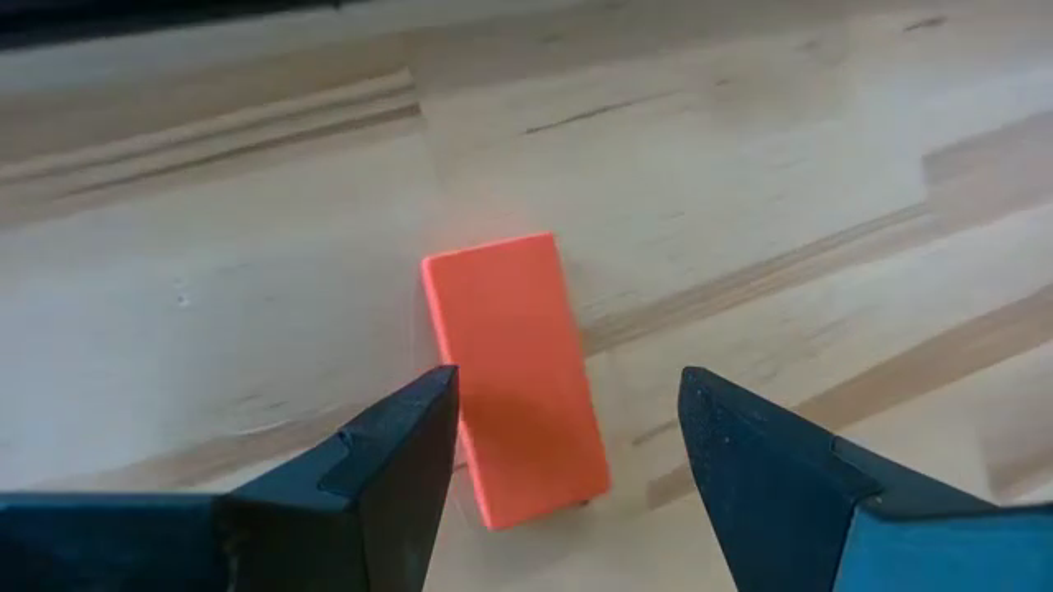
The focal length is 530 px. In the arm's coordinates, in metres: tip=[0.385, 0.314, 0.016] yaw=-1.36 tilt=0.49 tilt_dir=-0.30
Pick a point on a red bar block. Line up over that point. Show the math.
Red bar block: pixel (514, 377)
Where the gripper would land: (563, 388)
Offset right in the picture: about -0.011 m
Offset up in the picture: about 0.002 m
Picture right, in the arm's axes = (cos(yaw), sin(yaw)) = (cos(-1.36), sin(-1.36)) = (0.209, -0.978)
Picture up, in the arm's axes = (-sin(yaw), cos(yaw)) = (0.978, 0.209)
Move = offset right * picture right + offset up * picture up = -0.011 * (0.209, -0.978) + 0.002 * (0.978, 0.209) = (0.000, 0.011) m
New position = tip + move = (0.385, 0.314) + (0.000, 0.011) = (0.385, 0.325) m
Distance to move = sqrt(0.000^2 + 0.011^2) = 0.011 m
Lined up before the move (within 0.02 m)? 0.011 < 0.02, so yes
